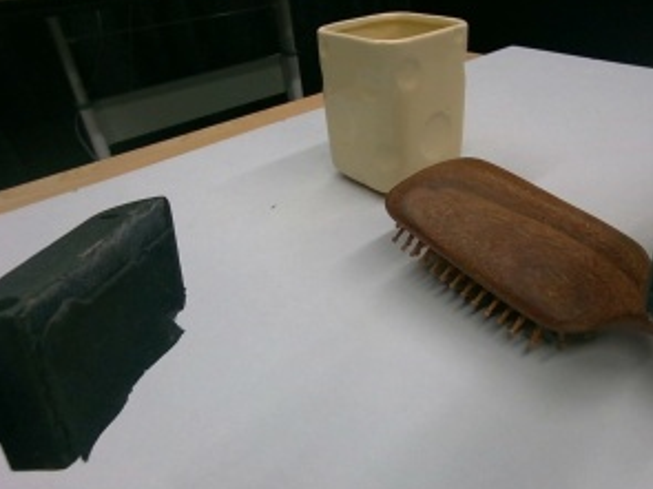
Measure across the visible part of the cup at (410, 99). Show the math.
Actual size: about 9.6 cm
Edges: (326, 107), (463, 95)
Size in pixels = sqrt((463 - 326)^2 + (107 - 95)^2) = 138 px
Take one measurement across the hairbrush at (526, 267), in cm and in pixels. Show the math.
Actual size: about 6.9 cm
Edges: (496, 319), (565, 203)
Size in pixels = sqrt((565 - 496)^2 + (319 - 203)^2) = 135 px
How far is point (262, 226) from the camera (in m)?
0.326
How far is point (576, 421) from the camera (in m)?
0.193
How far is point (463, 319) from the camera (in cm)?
24.4
